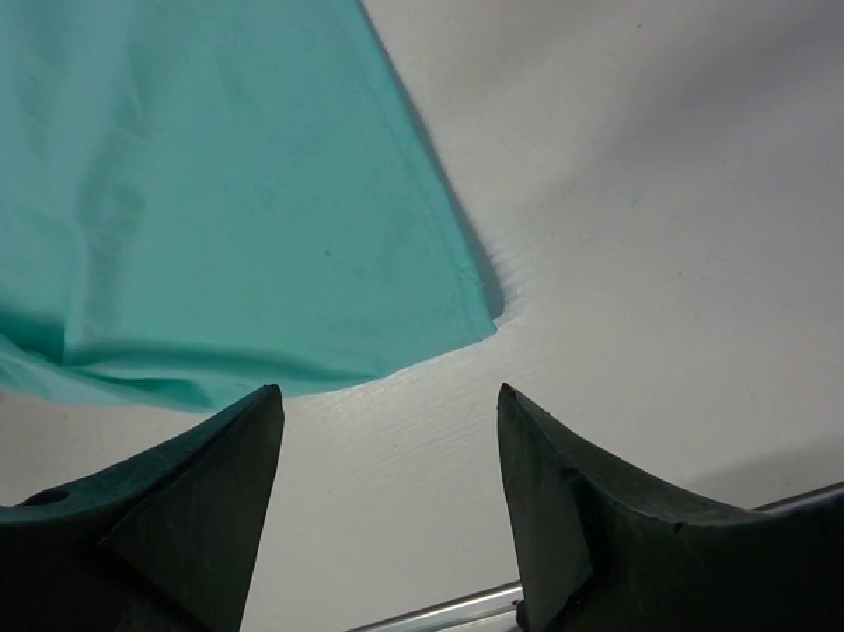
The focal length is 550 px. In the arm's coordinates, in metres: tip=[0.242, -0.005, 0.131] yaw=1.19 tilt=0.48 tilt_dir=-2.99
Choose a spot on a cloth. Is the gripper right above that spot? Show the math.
Cloth: at (201, 209)
Where the gripper would land: (466, 258)
Offset right in the image ≈ -0.136 m
Offset up in the image ≈ 0.016 m
Image right, in the arm's axes = (cos(yaw), sin(yaw)) = (cos(1.19), sin(1.19)) = (0.372, 0.928)
Image up, in the arm's axes = (-sin(yaw), cos(yaw)) = (-0.928, 0.372)
Move = offset right × image right + offset up × image up = -0.136 × (0.372, 0.928) + 0.016 × (-0.928, 0.372) = (-0.065, -0.120) m
Goal = tip + move = (0.242, -0.005) + (-0.065, -0.120) = (0.177, -0.125) m
Length of the move = √((-0.065)² + (-0.120)²) = 0.136 m
Lined up (within 0.02 m)? 0.136 ≥ 0.02, so no
